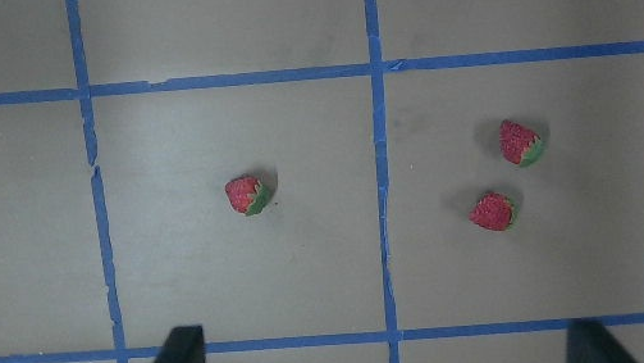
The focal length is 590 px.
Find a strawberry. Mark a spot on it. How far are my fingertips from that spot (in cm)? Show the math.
Where the fingertips would meet: pixel (382, 336), depth ≈ 16.0 cm
Strawberry: pixel (521, 145), depth ≈ 46.8 cm
Forward = object depth - fingertip depth = 46.8 - 16.0 = 30.8 cm
Right of the fingertips ≈ 13.3 cm
Down from the fingertips ≈ -4.0 cm
Straight-line distance = √(forward² + right² + down²) = √(30.8² + 13.3² + (-4.0)²) = 33.8 cm
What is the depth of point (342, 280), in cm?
52.0
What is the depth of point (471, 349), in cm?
52.8
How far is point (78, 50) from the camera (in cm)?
48.9
